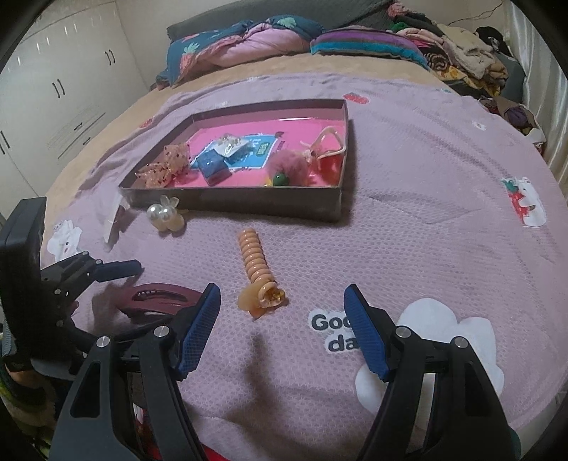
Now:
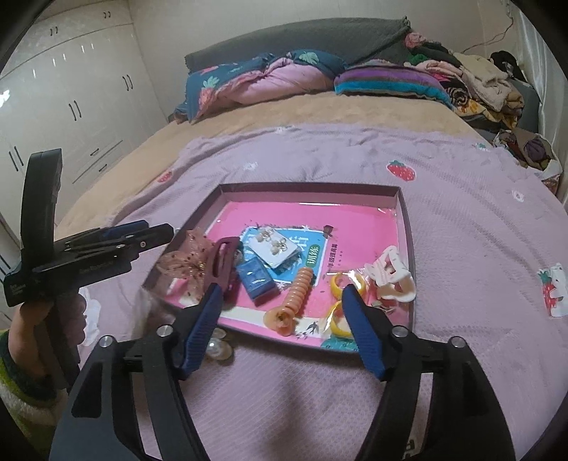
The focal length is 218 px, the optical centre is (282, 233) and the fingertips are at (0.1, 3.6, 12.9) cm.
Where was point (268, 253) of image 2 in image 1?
[225, 149]
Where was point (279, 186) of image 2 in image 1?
[241, 109]
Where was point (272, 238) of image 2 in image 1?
[229, 138]
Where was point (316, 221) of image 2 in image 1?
[270, 129]
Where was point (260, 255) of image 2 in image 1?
[218, 152]
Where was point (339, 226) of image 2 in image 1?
[289, 130]
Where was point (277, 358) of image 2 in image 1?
[224, 222]
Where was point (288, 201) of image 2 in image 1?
[249, 121]
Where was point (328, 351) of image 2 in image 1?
[267, 206]
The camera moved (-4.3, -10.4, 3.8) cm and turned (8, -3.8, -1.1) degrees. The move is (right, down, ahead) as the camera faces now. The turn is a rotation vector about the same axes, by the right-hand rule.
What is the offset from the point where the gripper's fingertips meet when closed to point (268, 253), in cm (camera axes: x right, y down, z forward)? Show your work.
Same point in image 1: (225, 149)
Lens distortion: too large to triangulate
Depth ≈ 27.1 cm
Right of the camera = (x - centre x) × depth / focal length = (268 - 282) × 27.1 / 218 = -1.7 cm
Down from the camera = (y - centre y) × depth / focal length = (253 - 233) × 27.1 / 218 = 2.5 cm
From the fingertips = (right, down, depth) - fingertips = (-1.7, 2.5, 27.1) - (0.1, 3.6, 12.9) = (-1.8, -1.1, 14.2) cm
Between the fingers? no
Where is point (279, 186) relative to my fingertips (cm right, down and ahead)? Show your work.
Same point in image 1: (241, 109)
Lens distortion: too large to triangulate
Depth ≈ 34.5 cm
Right of the camera = (x - centre x) × depth / focal length = (279 - 282) × 34.5 / 218 = -0.5 cm
Down from the camera = (y - centre y) × depth / focal length = (186 - 233) × 34.5 / 218 = -7.4 cm
From the fingertips = (right, down, depth) - fingertips = (-0.5, -7.4, 34.5) - (0.1, 3.6, 12.9) = (-0.6, -11.0, 21.6) cm
Between the fingers? no
